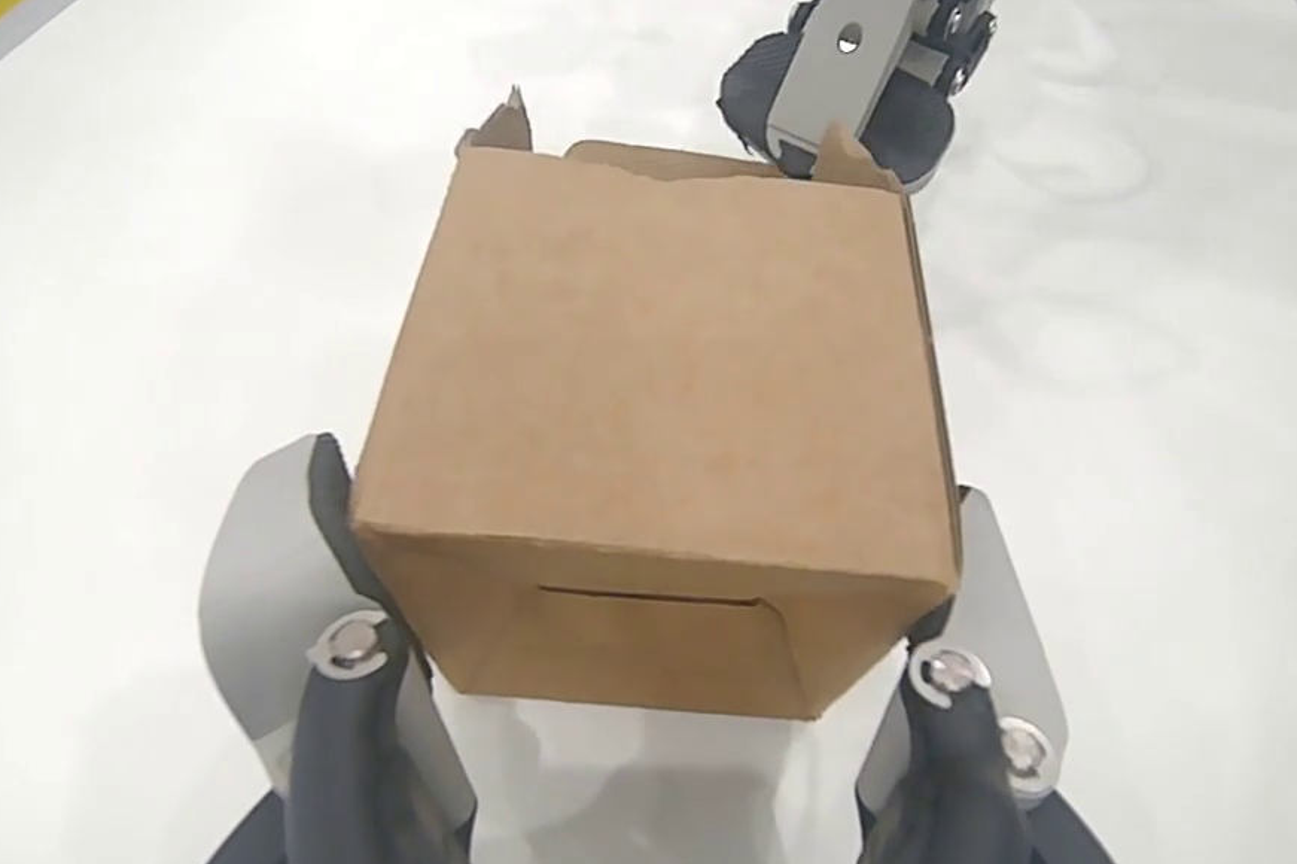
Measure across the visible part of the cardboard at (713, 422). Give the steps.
True span ~ 7.9 cm
Opposite edges: (386, 378), (947, 454)
Apparent span = sqrt((947 - 386)**2 + (454 - 378)**2) = 566 px
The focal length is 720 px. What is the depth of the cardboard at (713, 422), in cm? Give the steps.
Depth = focal length * true span / apparent span = 720 * 7.9 / 566 = 10.0 cm
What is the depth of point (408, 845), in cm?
6.9
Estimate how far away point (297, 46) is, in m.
0.28
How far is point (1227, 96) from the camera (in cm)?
31.3
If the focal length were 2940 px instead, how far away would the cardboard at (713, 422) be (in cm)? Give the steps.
Depth = focal length * true span / apparent span = 2940 * 7.9 / 566 = 41.0 cm
